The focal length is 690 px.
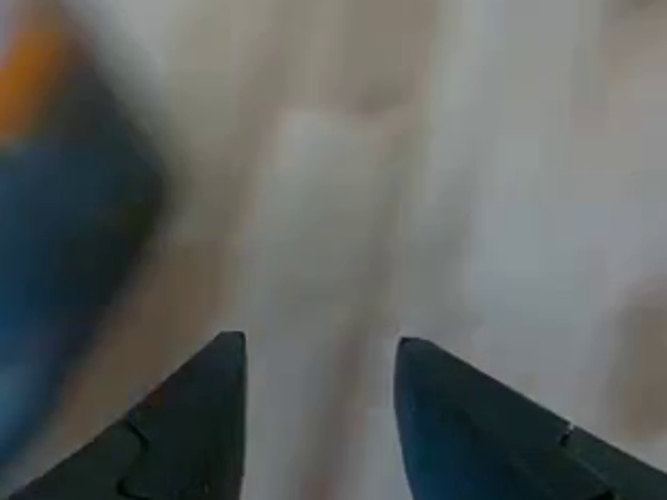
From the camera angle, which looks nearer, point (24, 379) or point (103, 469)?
point (103, 469)

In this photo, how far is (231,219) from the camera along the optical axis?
8.00 inches

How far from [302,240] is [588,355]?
0.262 ft

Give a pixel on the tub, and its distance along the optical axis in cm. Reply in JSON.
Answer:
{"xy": [43, 236], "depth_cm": 15.8}

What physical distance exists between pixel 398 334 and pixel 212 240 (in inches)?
2.39

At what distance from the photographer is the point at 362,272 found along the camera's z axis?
0.191m

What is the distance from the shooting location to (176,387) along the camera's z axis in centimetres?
8.2

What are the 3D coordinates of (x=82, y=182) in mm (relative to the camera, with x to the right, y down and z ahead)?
(-61, -16, 163)

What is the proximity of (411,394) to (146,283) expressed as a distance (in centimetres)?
12.4

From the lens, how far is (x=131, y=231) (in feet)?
0.636

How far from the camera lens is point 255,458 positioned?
181mm

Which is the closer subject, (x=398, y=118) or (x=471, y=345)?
(x=471, y=345)

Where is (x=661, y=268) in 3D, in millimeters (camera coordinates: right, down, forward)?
(80, 5, 179)

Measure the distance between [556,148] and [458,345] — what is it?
0.060 m

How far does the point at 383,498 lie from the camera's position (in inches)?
6.81

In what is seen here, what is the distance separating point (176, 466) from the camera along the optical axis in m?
0.063

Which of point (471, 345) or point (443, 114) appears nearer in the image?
point (471, 345)

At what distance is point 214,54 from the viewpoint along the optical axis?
0.222 meters
